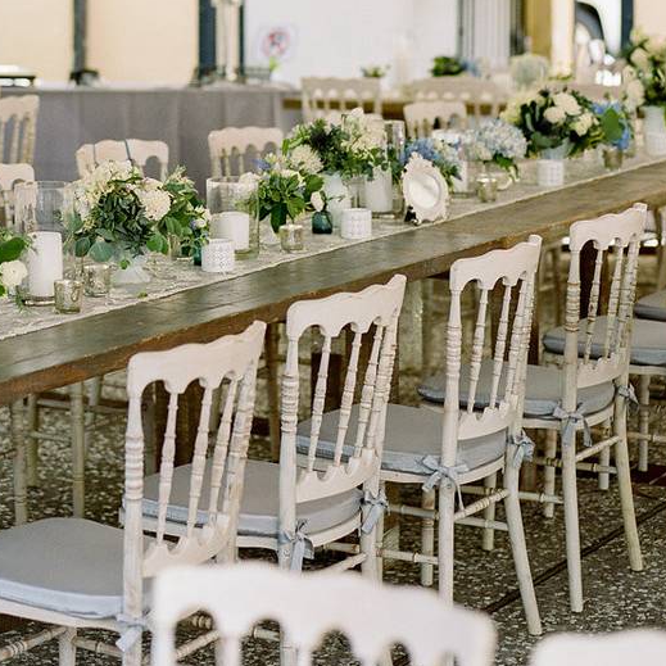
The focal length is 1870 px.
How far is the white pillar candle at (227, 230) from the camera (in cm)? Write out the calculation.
Edge pixels: (238, 211), (238, 252)
True size: about 9.7 cm
Apparent size = 252 - 211 = 41 px
Distance = focal length * true size / apparent size = 1870 * 9.7 / 41 = 442.4 cm
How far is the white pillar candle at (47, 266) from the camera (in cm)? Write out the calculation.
Edge pixels: (45, 231), (44, 300)
True size: about 14.2 cm
Apparent size = sqrt((45 - 44)^2 + (300 - 231)^2) = 69 px
Distance = focal length * true size / apparent size = 1870 * 14.2 / 69 = 384.8 cm
